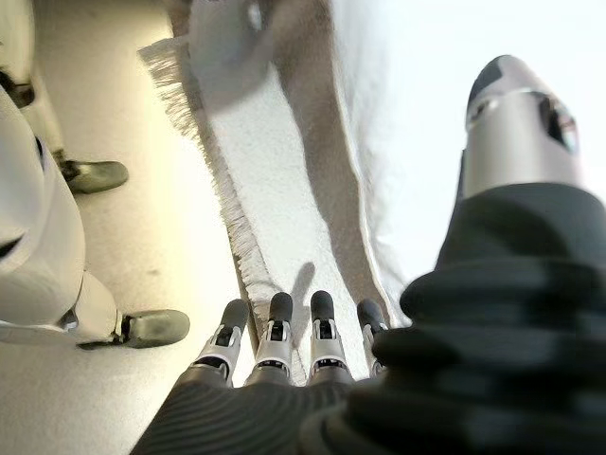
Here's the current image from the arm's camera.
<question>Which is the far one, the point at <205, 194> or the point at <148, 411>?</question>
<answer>The point at <205, 194>.</answer>
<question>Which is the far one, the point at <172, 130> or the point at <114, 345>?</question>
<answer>The point at <172, 130>.</answer>
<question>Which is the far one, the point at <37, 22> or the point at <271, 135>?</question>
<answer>The point at <37, 22>.</answer>
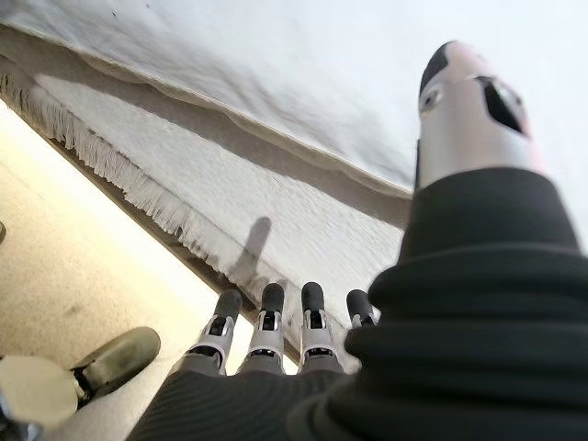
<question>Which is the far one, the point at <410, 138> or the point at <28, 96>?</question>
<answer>The point at <28, 96>.</answer>
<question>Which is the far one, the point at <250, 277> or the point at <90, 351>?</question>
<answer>The point at <90, 351>.</answer>
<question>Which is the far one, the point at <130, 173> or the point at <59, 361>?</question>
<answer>The point at <59, 361>.</answer>
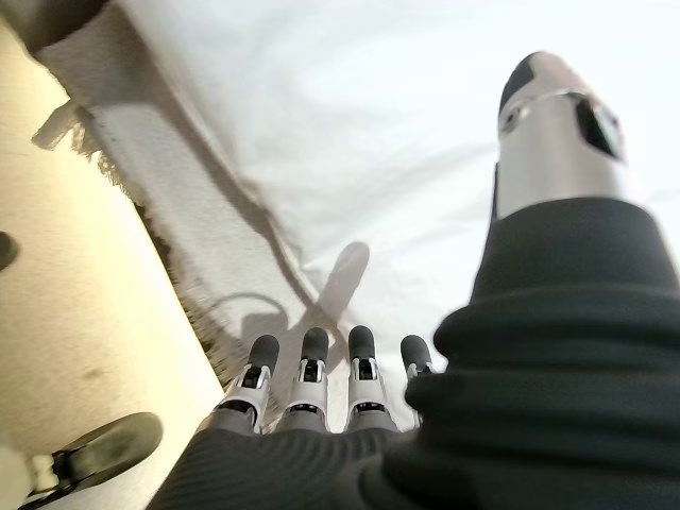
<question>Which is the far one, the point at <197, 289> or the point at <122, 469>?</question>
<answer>The point at <122, 469>.</answer>
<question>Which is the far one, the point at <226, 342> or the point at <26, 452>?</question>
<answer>The point at <26, 452>.</answer>
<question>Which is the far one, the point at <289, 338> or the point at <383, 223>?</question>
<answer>The point at <289, 338>.</answer>
